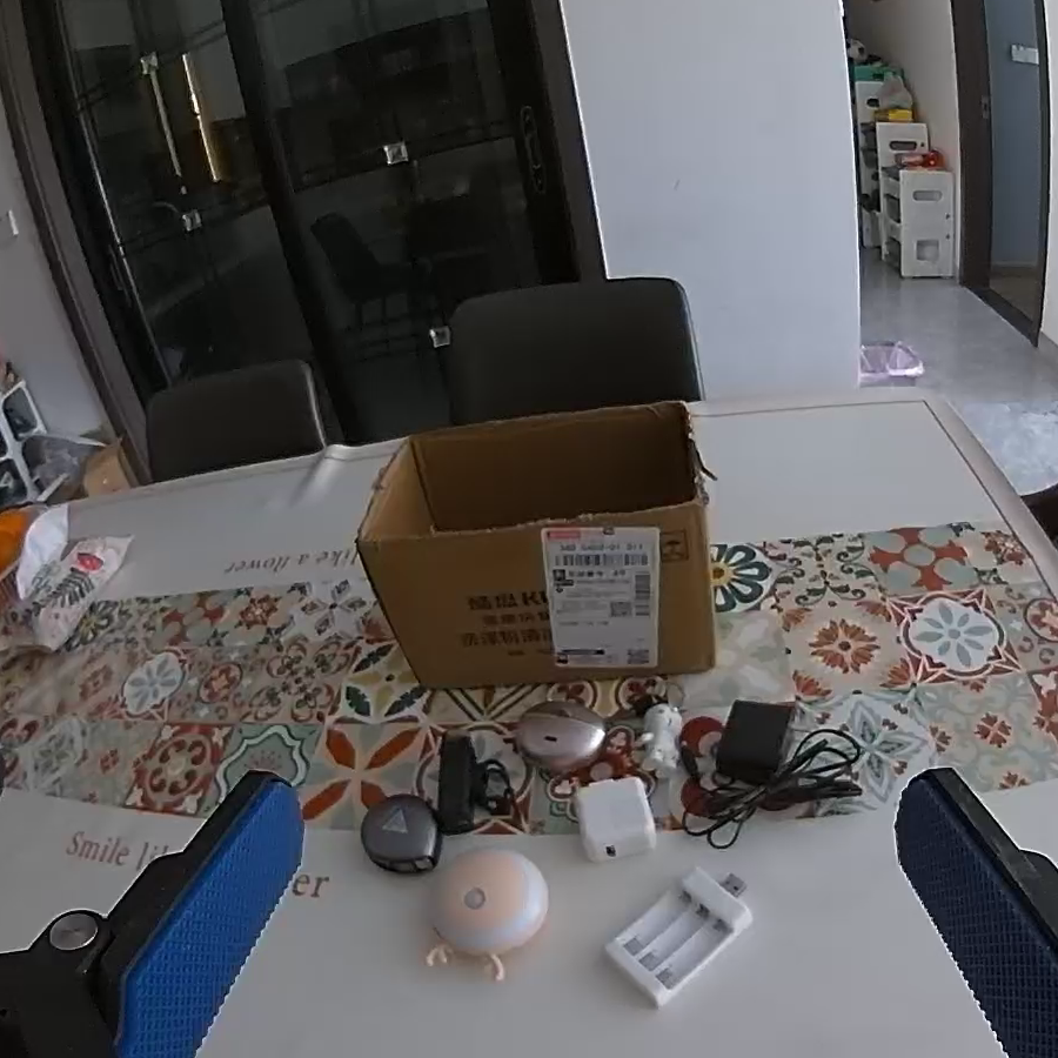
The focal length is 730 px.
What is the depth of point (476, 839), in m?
0.453
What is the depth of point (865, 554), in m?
0.617
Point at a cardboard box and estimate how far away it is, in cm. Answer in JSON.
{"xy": [460, 511], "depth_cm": 61.5}
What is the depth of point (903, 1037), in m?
0.304
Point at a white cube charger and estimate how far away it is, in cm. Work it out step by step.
Position in the image: (610, 809)
Edge pixels: (579, 823), (651, 812)
Apparent span = √((651 − 579)² + (823 − 812)²) = 73 px
True span ≈ 4.4 cm
Depth = focal length × true span ÷ apparent span = 730 × 4.4 ÷ 73 = 44.0 cm
